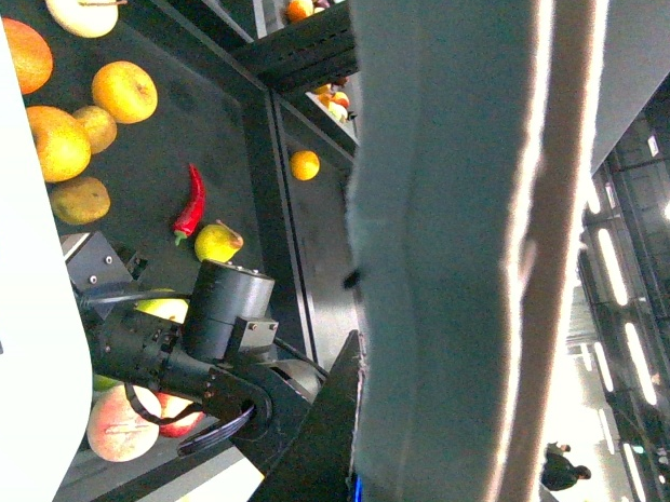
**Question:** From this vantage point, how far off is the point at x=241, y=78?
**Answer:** approximately 86.2 cm

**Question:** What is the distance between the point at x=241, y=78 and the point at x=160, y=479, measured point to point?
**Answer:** approximately 71.6 cm

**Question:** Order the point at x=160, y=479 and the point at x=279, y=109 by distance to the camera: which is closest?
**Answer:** the point at x=160, y=479

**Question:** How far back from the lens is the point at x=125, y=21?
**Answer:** approximately 66.1 cm

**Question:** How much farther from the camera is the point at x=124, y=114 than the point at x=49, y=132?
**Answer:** approximately 13.4 cm

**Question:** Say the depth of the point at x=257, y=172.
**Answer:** approximately 89.4 cm

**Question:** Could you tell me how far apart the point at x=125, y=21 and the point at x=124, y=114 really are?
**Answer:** approximately 19.5 cm

